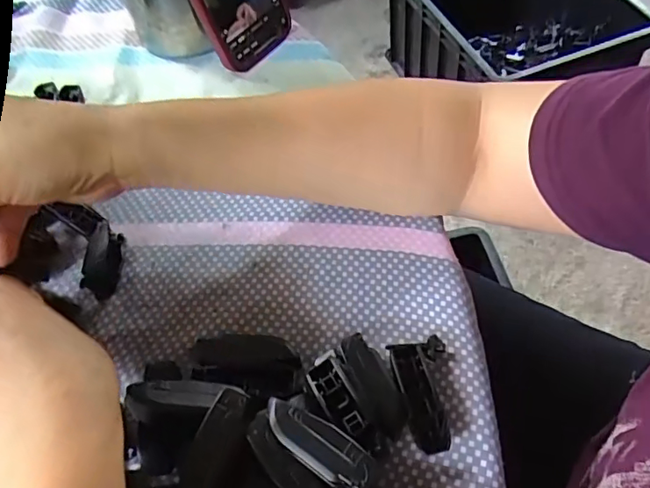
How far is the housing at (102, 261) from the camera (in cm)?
33.4
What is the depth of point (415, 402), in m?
0.265
